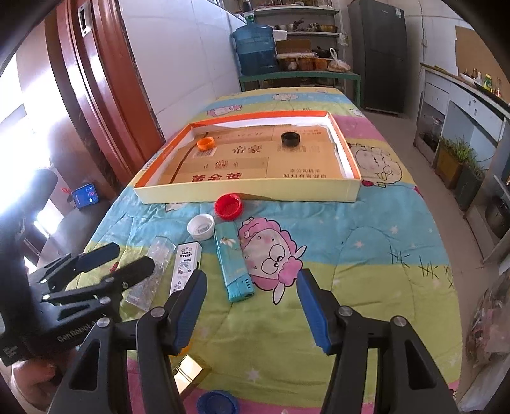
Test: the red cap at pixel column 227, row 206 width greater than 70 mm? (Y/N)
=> N.
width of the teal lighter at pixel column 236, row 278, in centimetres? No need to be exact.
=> It measures about 2 cm.
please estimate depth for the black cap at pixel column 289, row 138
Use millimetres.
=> Roughly 290 mm.
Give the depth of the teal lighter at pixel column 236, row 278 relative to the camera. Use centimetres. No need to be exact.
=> 16 cm.
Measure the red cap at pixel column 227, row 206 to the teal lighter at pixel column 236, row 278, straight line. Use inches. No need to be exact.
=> Estimated: 4 in.
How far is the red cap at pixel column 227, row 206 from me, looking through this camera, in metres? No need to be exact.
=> Around 0.23 m.
